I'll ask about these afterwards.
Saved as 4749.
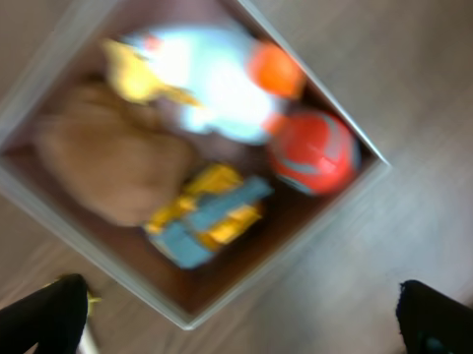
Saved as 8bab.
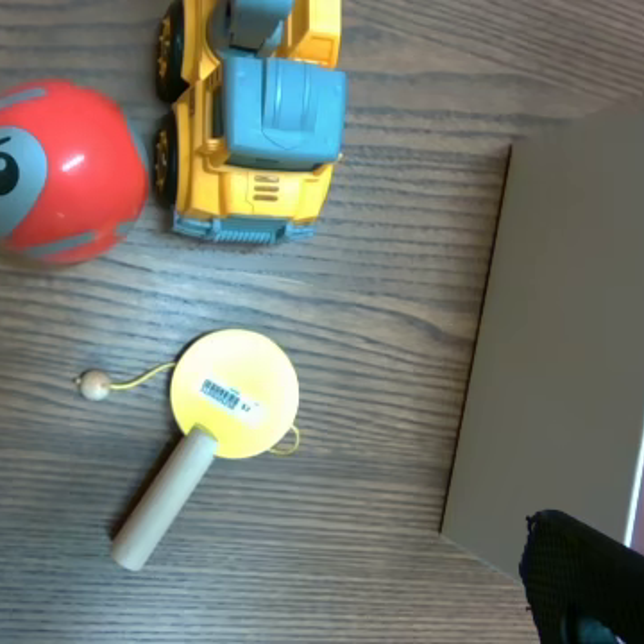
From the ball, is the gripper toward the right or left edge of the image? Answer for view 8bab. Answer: right
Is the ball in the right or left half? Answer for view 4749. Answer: right
